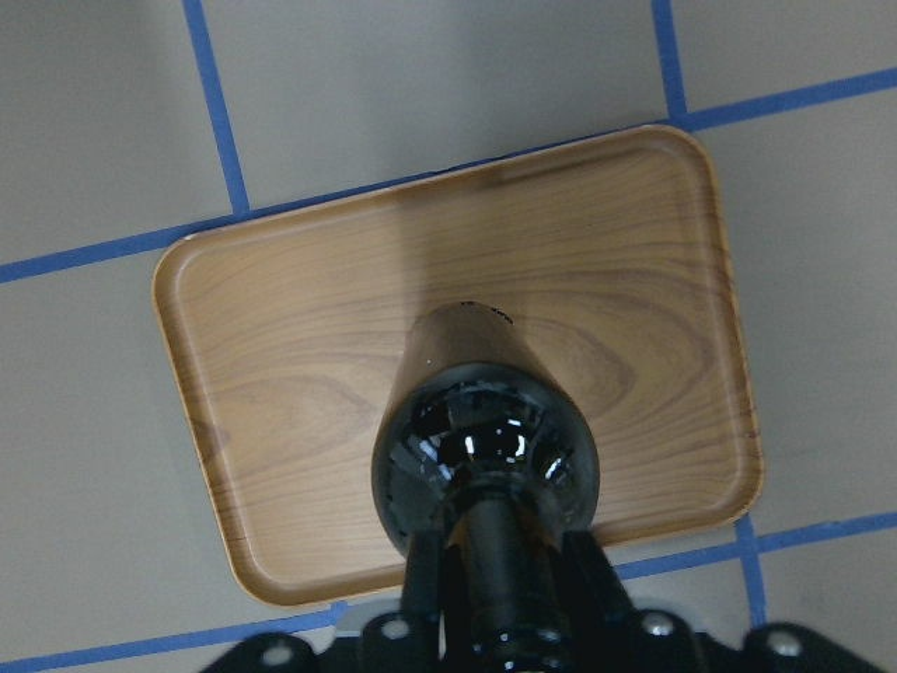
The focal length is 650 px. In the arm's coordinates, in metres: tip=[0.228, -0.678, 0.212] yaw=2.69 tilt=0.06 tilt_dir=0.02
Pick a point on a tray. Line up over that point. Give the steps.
Tray: at (593, 239)
Where the gripper would land: (495, 389)
Error right in the picture ≈ 0.053 m
Error up in the picture ≈ 0.085 m
Picture right, in the arm's axes = (cos(yaw), sin(yaw)) = (cos(2.69), sin(2.69)) = (-0.900, 0.436)
Picture up, in the arm's axes = (-sin(yaw), cos(yaw)) = (-0.436, -0.900)
Move = error right × picture right + error up × picture up = 0.053 × (-0.900, 0.436) + 0.085 × (-0.436, -0.900) = (-0.085, -0.053) m
Goal = tip + move = (0.228, -0.678) + (-0.085, -0.053) = (0.143, -0.731) m
Length of the move = √((-0.085)² + (-0.053)²) = 0.100 m
Already lined up (within 0.02 m)? 0.100 ≥ 0.02, so no
